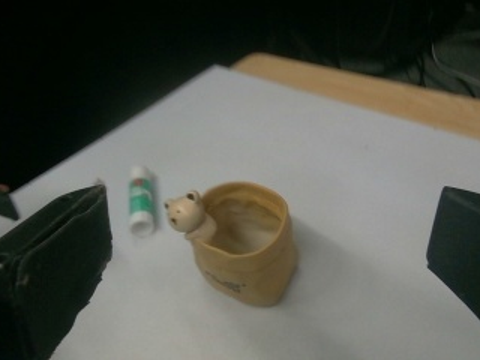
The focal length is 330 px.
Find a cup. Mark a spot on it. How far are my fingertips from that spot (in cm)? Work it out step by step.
Where the fingertips would meet: at (260, 198), depth ≈ 11.2 cm
Cup: at (243, 243), depth ≈ 30.2 cm
Ahead = object depth − fingertip depth = 30.2 − 11.2 = 19.0 cm
Right of the fingertips ≈ -0.1 cm
Down from the fingertips ≈ 5.3 cm
Total distance = √(ahead² + right² + down²) = √(19.0² + (-0.1)² + 5.3²) = 19.7 cm
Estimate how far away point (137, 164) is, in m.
0.451
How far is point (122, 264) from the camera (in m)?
0.331
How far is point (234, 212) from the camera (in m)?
0.282
